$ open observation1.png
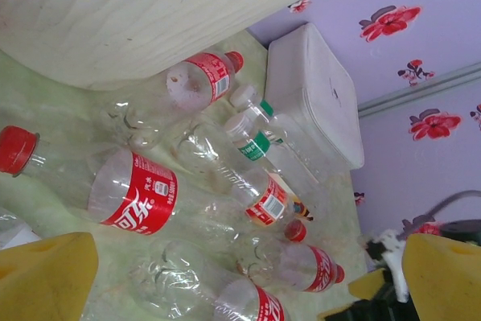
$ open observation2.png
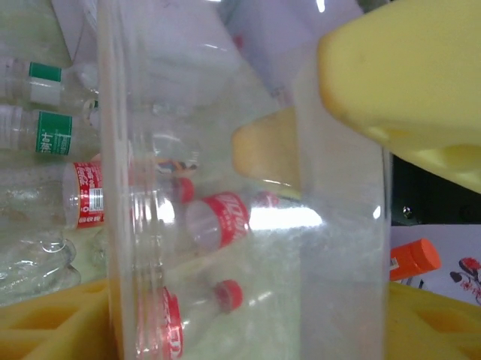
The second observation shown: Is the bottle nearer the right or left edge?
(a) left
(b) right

(a)

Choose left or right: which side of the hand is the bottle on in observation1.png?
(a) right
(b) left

(b)

